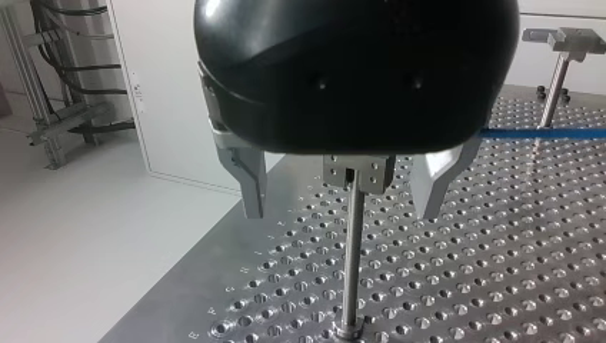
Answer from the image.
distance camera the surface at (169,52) 4.6 feet
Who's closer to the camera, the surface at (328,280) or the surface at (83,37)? the surface at (328,280)
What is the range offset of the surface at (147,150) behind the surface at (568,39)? 4.2 feet
